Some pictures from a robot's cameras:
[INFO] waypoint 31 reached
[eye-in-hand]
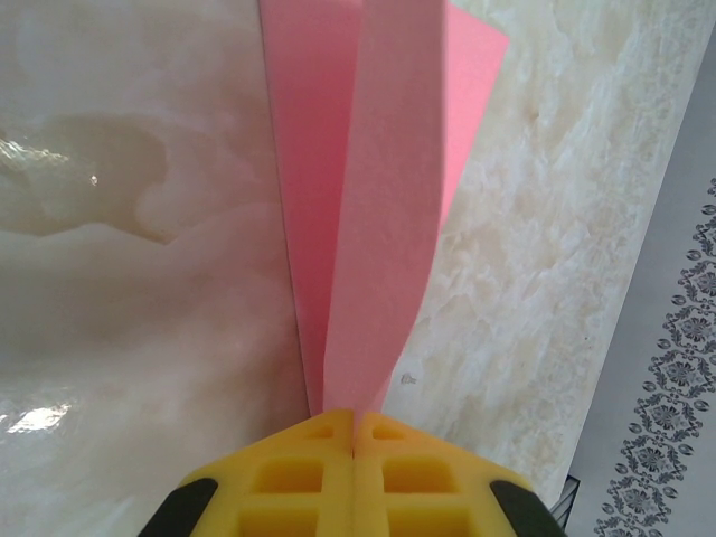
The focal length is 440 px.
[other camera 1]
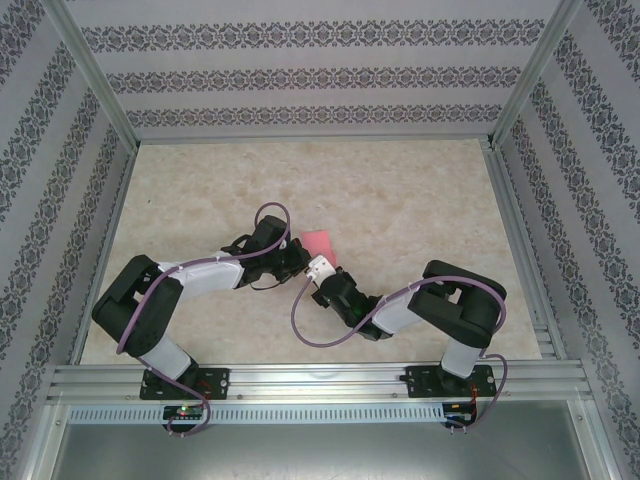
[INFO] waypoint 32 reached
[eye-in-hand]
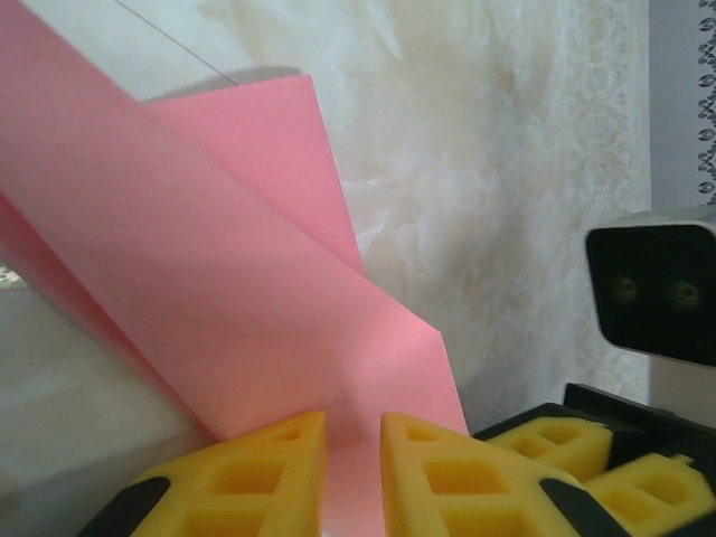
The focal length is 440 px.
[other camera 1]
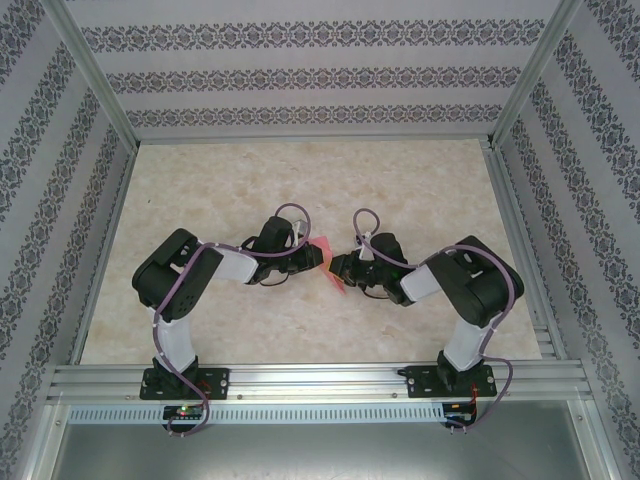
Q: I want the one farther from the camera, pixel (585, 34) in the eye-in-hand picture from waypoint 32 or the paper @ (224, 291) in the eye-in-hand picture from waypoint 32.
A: Farther: pixel (585, 34) in the eye-in-hand picture from waypoint 32
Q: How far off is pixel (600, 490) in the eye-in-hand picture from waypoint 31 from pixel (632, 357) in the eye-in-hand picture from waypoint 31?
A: Around 19.4cm, point to point.
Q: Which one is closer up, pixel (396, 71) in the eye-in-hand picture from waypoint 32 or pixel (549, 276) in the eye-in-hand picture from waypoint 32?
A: Looks like pixel (396, 71) in the eye-in-hand picture from waypoint 32.
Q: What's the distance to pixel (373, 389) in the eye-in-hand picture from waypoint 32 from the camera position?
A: The camera is 10.2cm from pixel (373, 389) in the eye-in-hand picture from waypoint 32.
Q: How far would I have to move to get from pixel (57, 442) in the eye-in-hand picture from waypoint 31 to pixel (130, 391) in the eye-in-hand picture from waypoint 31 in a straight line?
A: I get 1.9cm.
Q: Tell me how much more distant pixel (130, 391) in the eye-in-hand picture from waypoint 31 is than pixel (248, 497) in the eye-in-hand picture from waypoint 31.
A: Roughly 5.3cm farther from the camera.
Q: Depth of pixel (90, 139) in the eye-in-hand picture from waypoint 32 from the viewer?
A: Around 6.1cm.
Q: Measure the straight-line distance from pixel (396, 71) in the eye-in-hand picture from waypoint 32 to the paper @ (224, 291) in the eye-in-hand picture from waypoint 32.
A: Roughly 8.4cm in a straight line.
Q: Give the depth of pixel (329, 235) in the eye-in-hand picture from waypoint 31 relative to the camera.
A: It's 14.4cm away.
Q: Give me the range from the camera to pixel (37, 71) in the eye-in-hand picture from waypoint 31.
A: About 8.3cm.
